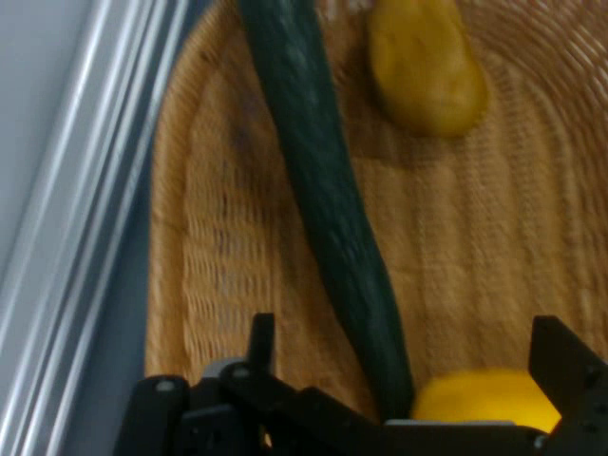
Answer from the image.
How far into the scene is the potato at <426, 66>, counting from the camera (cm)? 29.7 cm
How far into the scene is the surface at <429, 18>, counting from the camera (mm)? 298 mm
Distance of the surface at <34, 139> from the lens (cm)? 42.4 cm
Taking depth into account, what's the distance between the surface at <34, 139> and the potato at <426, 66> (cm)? 28.9 cm
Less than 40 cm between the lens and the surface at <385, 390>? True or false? true
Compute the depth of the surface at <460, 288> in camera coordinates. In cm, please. 31.6 cm
